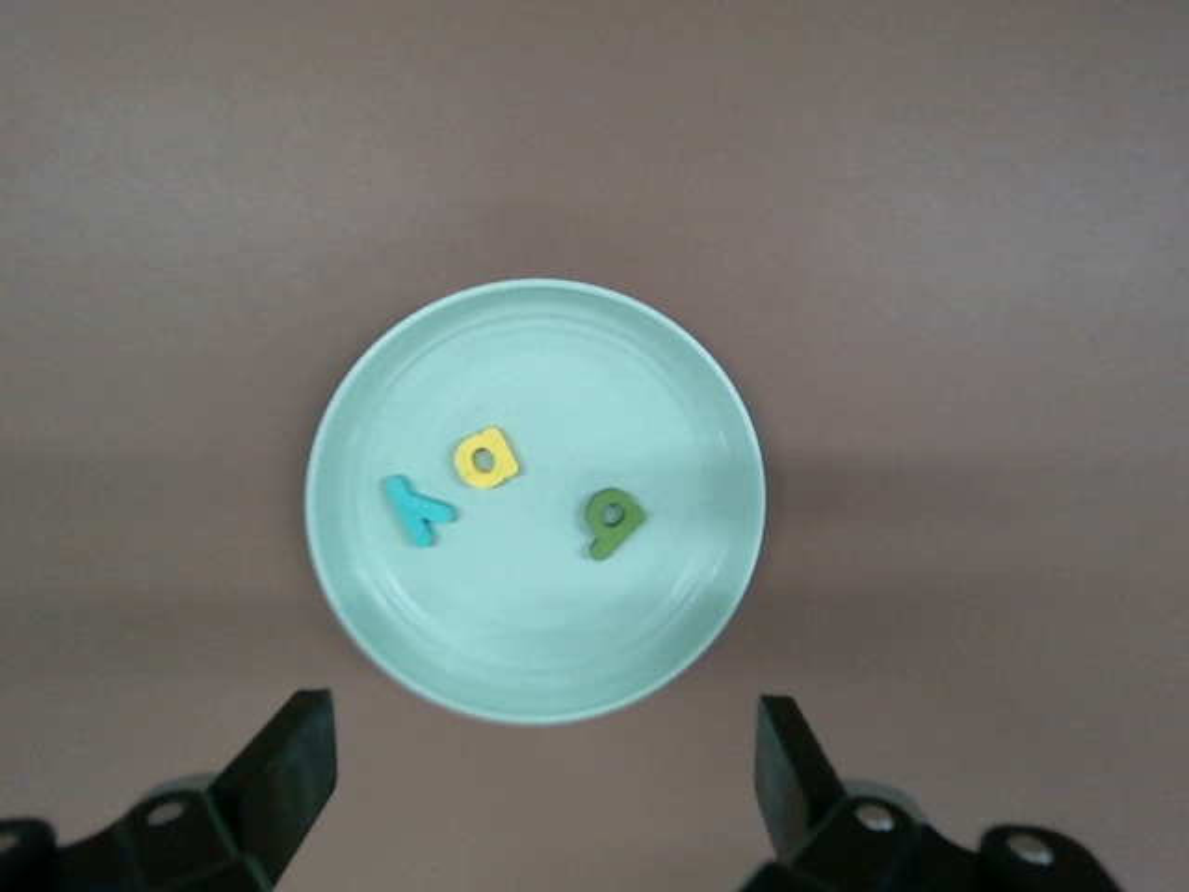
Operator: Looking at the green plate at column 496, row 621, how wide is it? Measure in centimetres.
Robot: 19.8
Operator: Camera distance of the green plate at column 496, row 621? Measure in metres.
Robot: 0.342
